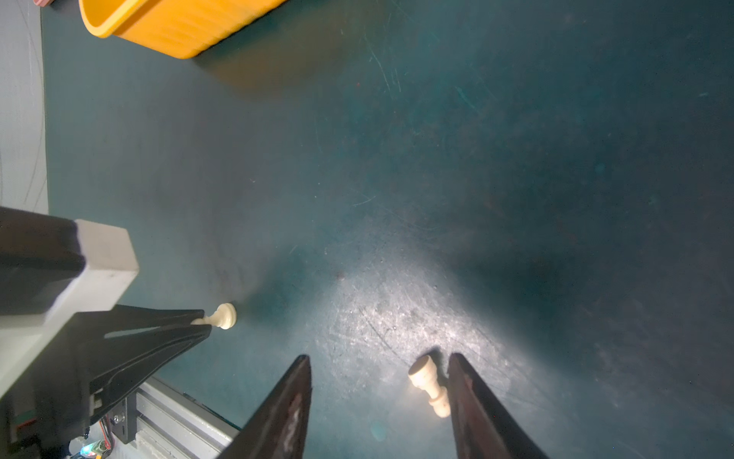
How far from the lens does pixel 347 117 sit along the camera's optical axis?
6.95 inches

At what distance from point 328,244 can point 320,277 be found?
24 mm

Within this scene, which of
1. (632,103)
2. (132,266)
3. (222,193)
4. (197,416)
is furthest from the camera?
(197,416)

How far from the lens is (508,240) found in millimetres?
133

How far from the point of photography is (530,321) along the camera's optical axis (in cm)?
12.9

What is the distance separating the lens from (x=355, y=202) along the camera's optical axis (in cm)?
17.4

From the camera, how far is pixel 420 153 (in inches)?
6.03

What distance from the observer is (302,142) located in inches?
7.69

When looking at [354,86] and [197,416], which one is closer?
[354,86]

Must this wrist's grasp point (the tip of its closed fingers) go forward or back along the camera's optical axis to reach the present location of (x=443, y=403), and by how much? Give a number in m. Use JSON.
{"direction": "forward", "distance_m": 0.045}

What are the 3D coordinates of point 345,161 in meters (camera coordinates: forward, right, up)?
(0.178, -0.018, 0.041)

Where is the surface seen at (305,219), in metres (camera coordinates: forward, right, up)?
(0.195, -0.049, 0.005)

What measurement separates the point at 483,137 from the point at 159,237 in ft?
1.144

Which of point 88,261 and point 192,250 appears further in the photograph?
point 192,250

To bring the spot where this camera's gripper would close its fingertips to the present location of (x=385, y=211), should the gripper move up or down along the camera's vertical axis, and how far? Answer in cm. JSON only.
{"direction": "up", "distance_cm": 5.9}

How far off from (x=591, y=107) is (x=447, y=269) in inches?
3.81

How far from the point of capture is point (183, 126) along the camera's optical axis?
0.270 m

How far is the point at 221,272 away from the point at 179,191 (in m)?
0.104

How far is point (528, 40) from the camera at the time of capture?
0.417 ft

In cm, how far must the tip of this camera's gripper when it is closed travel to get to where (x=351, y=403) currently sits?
10.7

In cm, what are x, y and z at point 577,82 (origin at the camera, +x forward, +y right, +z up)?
(11.9, 9.5, 6.2)

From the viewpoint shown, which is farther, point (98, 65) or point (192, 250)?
point (98, 65)

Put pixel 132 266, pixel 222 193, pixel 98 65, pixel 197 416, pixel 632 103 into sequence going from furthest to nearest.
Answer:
pixel 98 65
pixel 197 416
pixel 222 193
pixel 132 266
pixel 632 103

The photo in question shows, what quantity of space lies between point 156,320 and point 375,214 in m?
0.175

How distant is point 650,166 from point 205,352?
1.159 feet

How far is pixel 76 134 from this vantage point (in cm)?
41.2

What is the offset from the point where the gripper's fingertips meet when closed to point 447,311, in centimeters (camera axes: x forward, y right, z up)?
(5.2, 4.3, 0.5)
